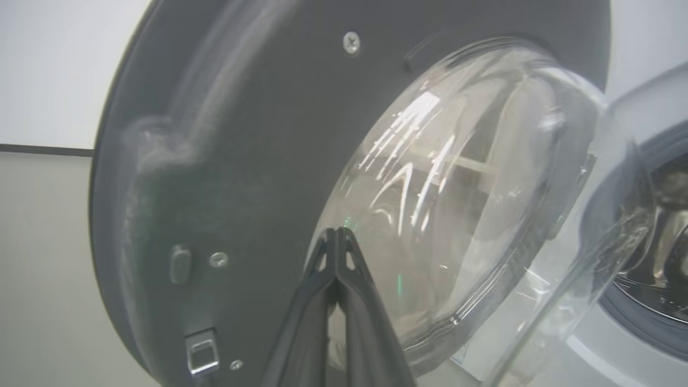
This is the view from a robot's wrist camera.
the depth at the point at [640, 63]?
About 0.285 m.
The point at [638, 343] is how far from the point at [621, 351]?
About 0.028 m.
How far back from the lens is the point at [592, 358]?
About 0.406 m.
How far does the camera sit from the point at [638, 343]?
About 0.373 m.
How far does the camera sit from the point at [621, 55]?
About 0.293 m.
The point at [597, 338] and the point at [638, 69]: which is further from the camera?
The point at [597, 338].
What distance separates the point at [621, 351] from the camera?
About 0.388 m.
